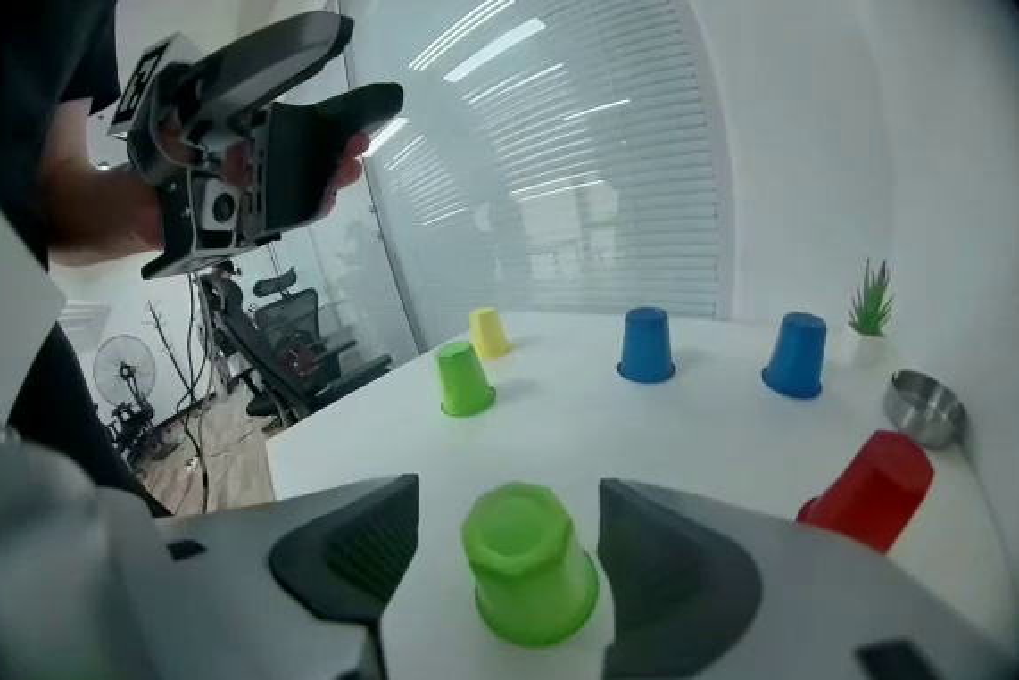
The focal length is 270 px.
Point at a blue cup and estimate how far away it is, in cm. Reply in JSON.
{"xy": [646, 347], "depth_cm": 29.1}
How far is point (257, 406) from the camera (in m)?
1.190
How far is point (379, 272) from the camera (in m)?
1.087
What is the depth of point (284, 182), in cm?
10.9
